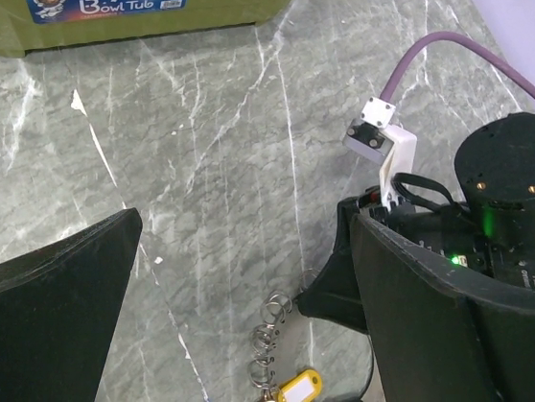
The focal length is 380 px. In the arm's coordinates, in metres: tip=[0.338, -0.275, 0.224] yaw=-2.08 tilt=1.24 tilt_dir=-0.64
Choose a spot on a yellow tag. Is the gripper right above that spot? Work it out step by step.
Yellow tag: pixel (298, 389)
Going straight down, the gripper lands at: (171, 265)
Offset right in the picture ≈ 0.118 m
Offset up in the picture ≈ -0.103 m
Picture right, in the arm's axes = (cos(yaw), sin(yaw)) = (cos(-2.08), sin(-2.08)) = (-0.487, -0.873)
Picture up, in the arm's axes = (-sin(yaw), cos(yaw)) = (0.873, -0.487)
Move = offset right * picture right + offset up * picture up = 0.118 * (-0.487, -0.873) + (-0.103) * (0.873, -0.487) = (-0.147, -0.053) m
New position = tip + move = (0.338, -0.275) + (-0.147, -0.053) = (0.191, -0.328) m
Length of the move = sqrt((-0.147)^2 + (-0.053)^2) = 0.156 m
Lined up (within 0.02 m)? 0.156 >= 0.02, so no
